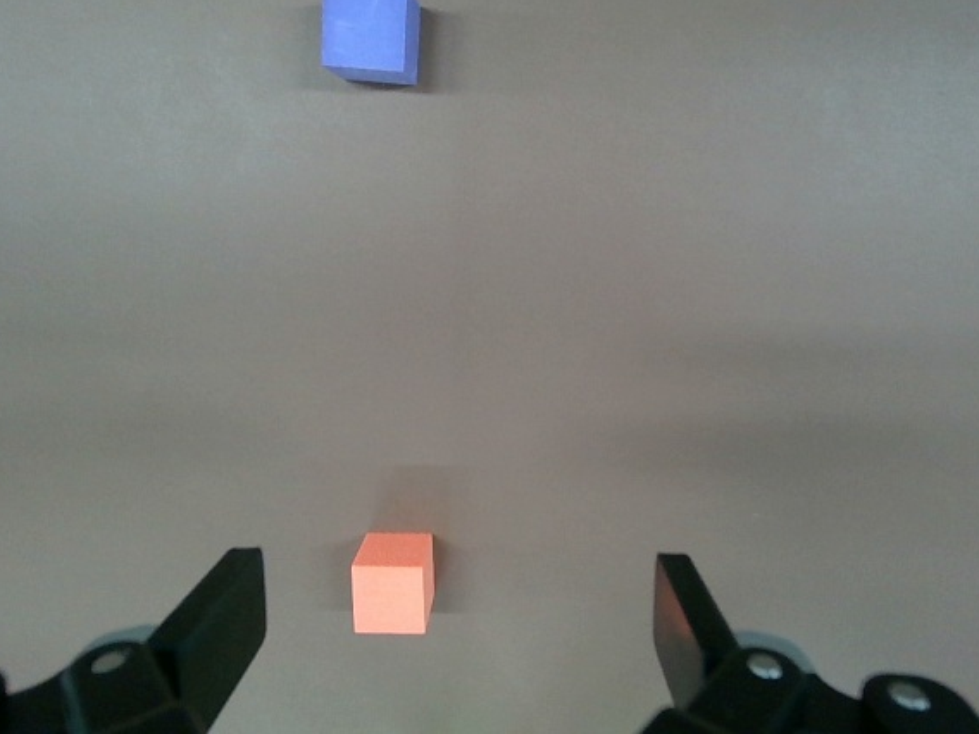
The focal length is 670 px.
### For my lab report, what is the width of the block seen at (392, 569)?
About 6.8 cm.

